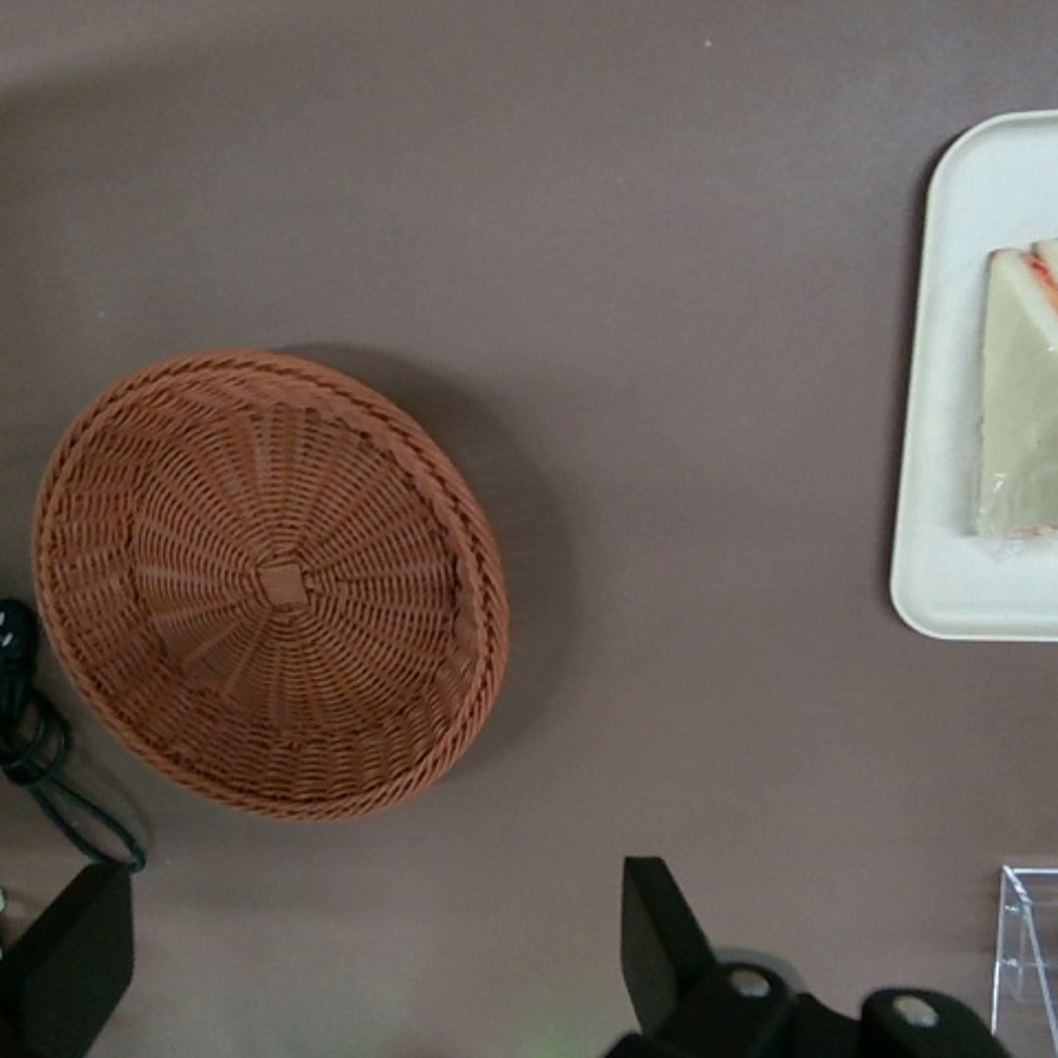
<question>If this photo were printed and then turned round through a full circle, which side would the basket weave be on, right or left? Answer in JSON.</question>
<answer>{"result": "left"}</answer>
<question>If you covered the half of the photo that does show the basket weave, which half would stay visible, right or left? Answer in JSON.</question>
<answer>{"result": "right"}</answer>
